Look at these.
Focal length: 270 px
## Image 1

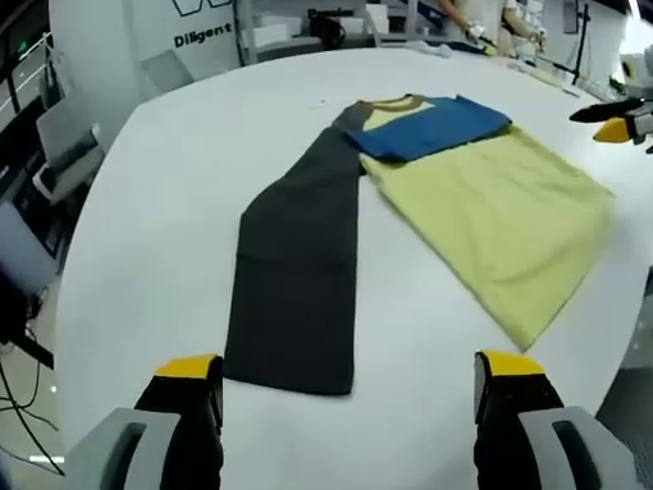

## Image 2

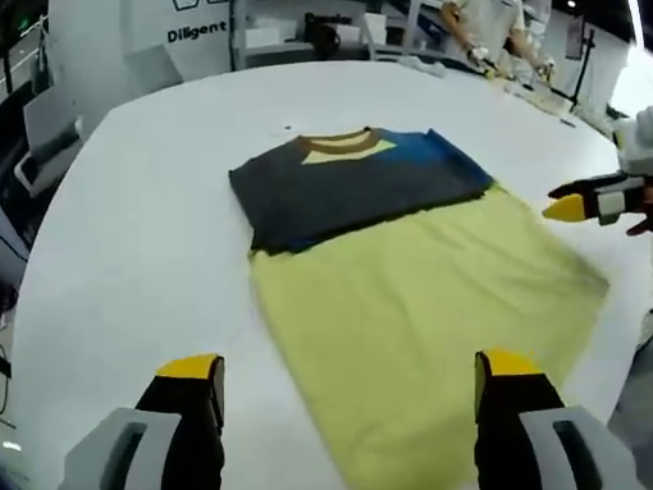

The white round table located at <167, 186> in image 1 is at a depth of 12.8 in.
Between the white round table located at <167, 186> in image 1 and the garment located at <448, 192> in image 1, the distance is 14.2 in.
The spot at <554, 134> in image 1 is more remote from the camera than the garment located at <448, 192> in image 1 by 4.7 in.
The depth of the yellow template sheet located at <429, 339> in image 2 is 7.6 in.
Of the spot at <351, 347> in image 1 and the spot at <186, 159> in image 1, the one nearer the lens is the spot at <351, 347> in image 1.
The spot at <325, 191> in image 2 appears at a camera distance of 11.8 in.
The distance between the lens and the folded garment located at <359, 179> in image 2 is 12.6 in.
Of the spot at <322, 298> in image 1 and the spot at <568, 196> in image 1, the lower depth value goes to the spot at <322, 298> in image 1.
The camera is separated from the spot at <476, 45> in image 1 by 40.2 in.
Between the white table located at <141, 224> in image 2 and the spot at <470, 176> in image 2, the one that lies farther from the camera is the spot at <470, 176> in image 2.
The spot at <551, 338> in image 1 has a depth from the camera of 6.0 in.
